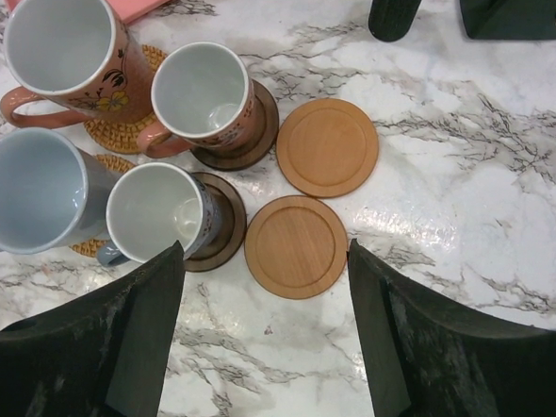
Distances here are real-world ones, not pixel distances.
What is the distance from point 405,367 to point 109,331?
2.66 inches

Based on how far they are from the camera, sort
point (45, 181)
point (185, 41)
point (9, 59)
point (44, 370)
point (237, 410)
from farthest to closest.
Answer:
point (185, 41) → point (237, 410) → point (45, 181) → point (9, 59) → point (44, 370)

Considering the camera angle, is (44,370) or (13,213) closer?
(44,370)

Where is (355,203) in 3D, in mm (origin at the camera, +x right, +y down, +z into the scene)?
(69, -5, 326)

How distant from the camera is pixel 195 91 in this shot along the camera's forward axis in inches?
11.65

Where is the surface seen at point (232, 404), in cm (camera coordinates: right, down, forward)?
(-4.0, 17.1, 32.2)

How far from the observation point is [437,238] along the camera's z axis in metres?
0.316

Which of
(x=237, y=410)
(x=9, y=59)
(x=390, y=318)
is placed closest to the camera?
(x=390, y=318)

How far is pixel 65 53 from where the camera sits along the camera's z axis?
293 mm

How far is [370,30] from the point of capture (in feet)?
1.105

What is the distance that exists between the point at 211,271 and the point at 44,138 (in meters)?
0.167

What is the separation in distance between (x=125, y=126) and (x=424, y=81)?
279mm

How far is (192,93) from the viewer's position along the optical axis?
11.64 inches

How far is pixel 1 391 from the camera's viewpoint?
0.183 ft

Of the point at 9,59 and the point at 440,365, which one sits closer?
the point at 440,365

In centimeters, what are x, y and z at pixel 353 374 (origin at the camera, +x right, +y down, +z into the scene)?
(6.5, 14.1, 31.3)

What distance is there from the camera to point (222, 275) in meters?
0.333

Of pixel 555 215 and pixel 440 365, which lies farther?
pixel 555 215

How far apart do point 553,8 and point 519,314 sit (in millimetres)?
246

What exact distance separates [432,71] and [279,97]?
140mm

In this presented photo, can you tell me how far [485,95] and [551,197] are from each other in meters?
0.104

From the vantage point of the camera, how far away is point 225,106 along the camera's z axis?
13.18 inches

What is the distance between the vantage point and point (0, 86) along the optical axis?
0.376 metres
